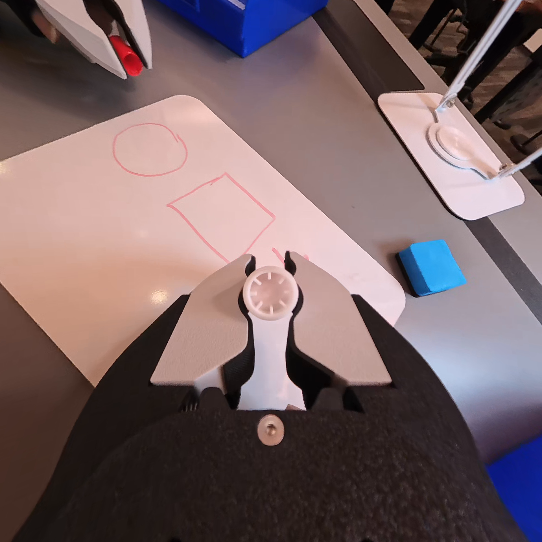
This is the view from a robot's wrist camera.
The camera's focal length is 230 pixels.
> Which of these two is further from the camera: the red-and-white marker seen at (269, 296), the surface at (435, 325)?
surface at (435, 325)
> Which of these two is further from the camera: the surface at (47, 353), the surface at (201, 27)?
surface at (201, 27)
> Which of these two is further from the camera: the surface at (132, 16), the surface at (436, 58)?
surface at (436, 58)
> Which of these two is further from the camera: the surface at (345, 256), the surface at (288, 384)?
surface at (345, 256)
